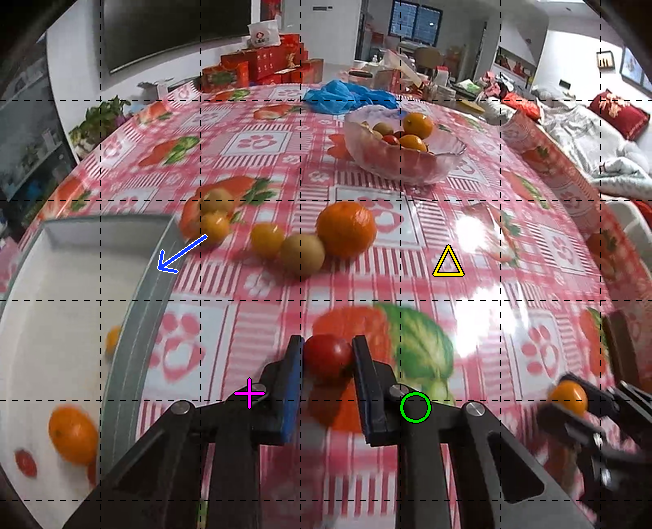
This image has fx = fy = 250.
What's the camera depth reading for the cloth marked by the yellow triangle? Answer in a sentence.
From the viewpoint of this photo, the cloth marked by the yellow triangle is 0.179 m away.
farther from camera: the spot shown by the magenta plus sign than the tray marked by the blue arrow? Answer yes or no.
no
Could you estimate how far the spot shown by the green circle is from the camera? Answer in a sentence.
From the lens, the spot shown by the green circle is about 0.068 m away.
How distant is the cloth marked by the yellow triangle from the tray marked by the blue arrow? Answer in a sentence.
The estimated distance from the cloth marked by the yellow triangle to the tray marked by the blue arrow is 0.201 m.
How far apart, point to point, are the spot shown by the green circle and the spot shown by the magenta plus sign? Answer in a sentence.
distance from the spot shown by the green circle to the spot shown by the magenta plus sign is roughly 0.054 m
